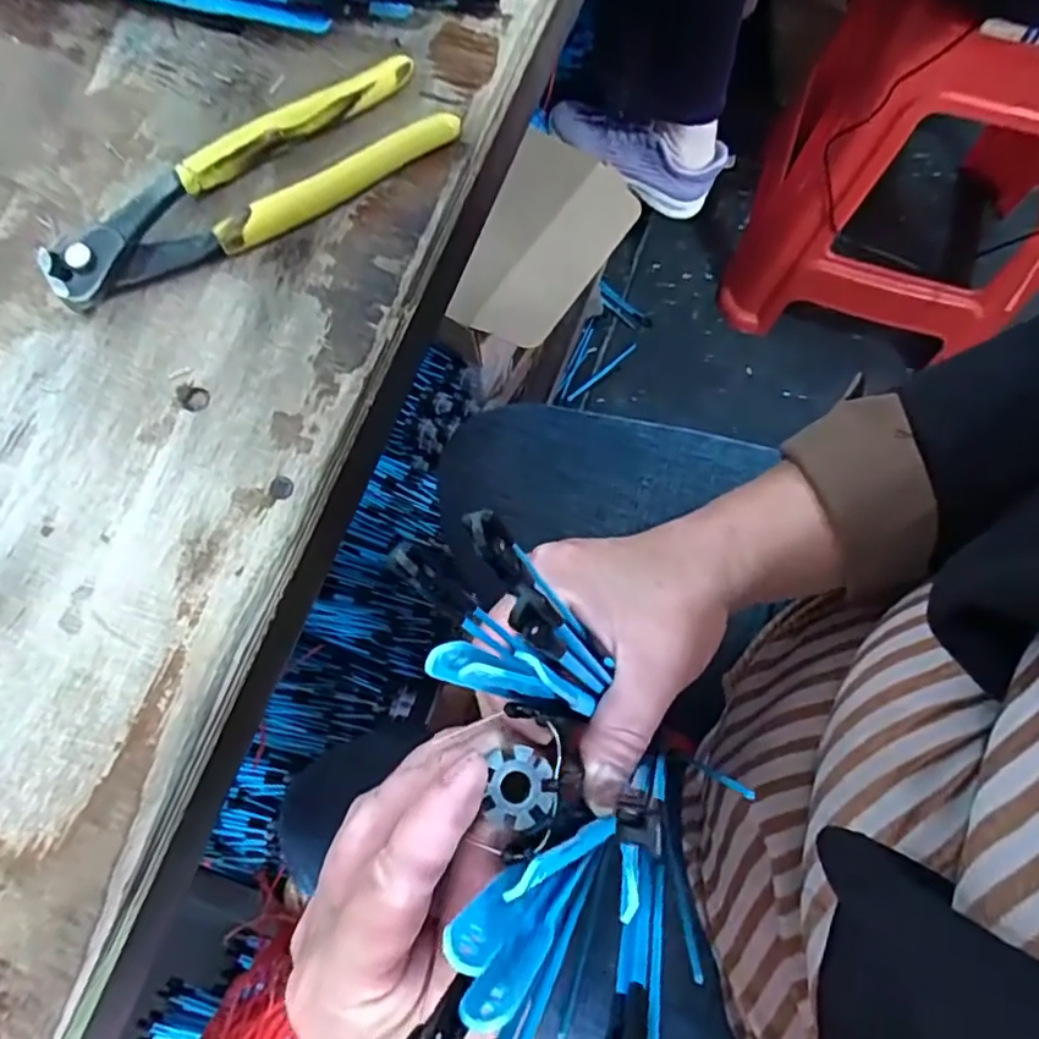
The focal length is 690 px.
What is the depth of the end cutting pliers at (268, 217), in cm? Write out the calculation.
Edges: (65, 305), (450, 112)
True size across the view ~ 17.1 cm
Size in the image = sqrt((450 - 65)**2 + (305 - 112)**2) = 431 px
Depth = focal length * true size / size in the image = 690 * 17.1 / 431 = 27.4 cm
